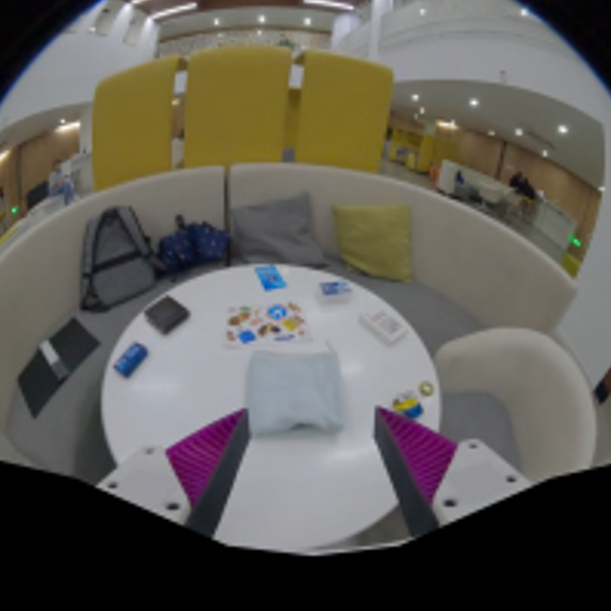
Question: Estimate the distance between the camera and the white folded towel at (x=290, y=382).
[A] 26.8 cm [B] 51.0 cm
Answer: [B] 51.0 cm

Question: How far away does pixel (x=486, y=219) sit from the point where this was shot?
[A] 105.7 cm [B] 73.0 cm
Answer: [A] 105.7 cm

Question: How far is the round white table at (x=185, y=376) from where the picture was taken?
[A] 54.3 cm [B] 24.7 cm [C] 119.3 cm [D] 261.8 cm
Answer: [A] 54.3 cm

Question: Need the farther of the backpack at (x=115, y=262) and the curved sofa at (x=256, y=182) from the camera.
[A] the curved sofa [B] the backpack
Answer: [A] the curved sofa

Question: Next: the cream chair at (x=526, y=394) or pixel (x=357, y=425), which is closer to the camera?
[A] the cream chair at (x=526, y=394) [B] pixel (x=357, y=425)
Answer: [B] pixel (x=357, y=425)

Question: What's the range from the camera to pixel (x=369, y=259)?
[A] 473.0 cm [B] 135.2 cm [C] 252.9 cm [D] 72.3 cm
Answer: [B] 135.2 cm

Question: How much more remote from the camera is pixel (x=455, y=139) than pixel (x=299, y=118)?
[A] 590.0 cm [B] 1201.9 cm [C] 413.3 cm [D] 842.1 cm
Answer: [A] 590.0 cm

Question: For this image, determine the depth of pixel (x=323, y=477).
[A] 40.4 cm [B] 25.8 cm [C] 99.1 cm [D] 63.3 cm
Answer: [A] 40.4 cm

